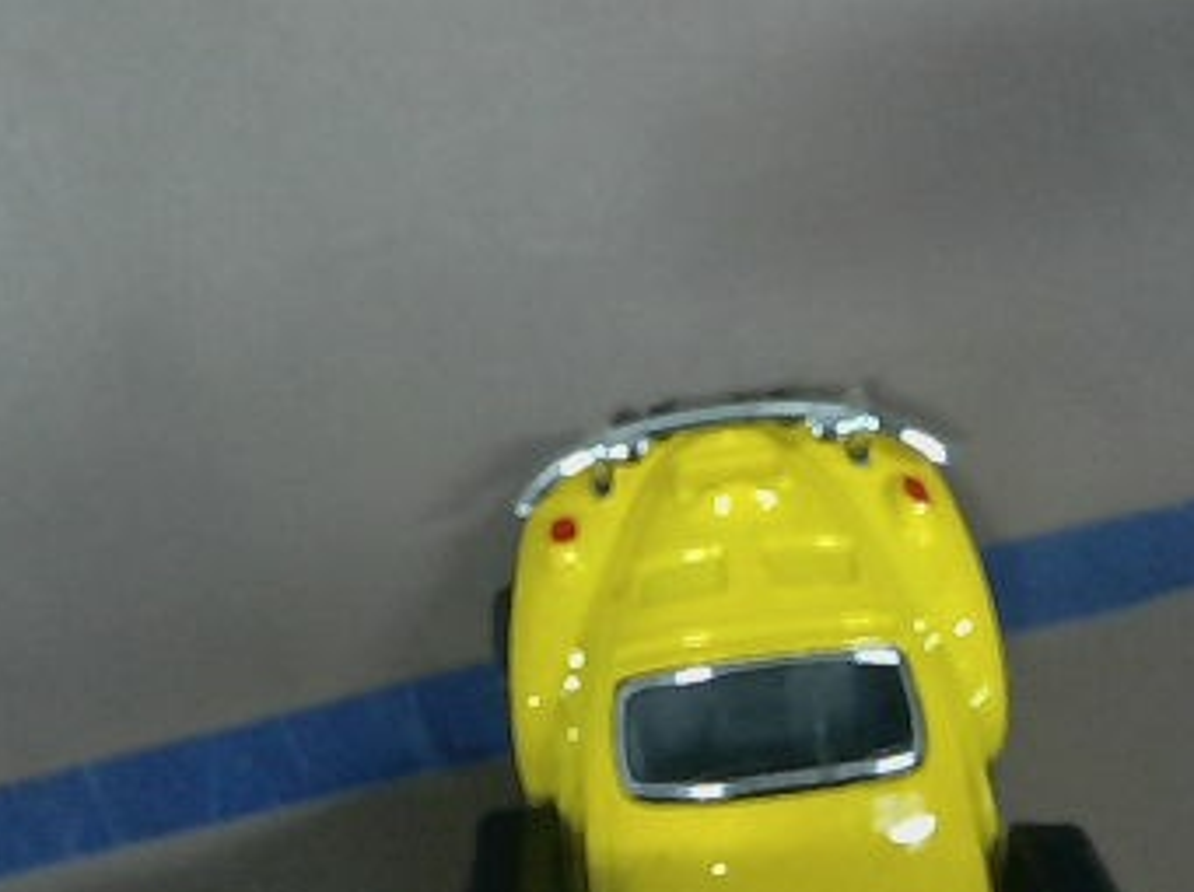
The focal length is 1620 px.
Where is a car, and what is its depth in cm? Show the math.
Pixel: (758, 687)
Edge pixels: (537, 807), (991, 775)
Span in the image = sqrt((991 - 537)**2 + (807 - 775)**2) = 455 px
True span ~ 4.0 cm
Distance = focal length * true span / span in the image = 1620 * 4.0 / 455 = 14.2 cm
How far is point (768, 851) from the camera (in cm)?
13.4
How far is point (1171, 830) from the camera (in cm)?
17.1
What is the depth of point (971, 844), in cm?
13.4
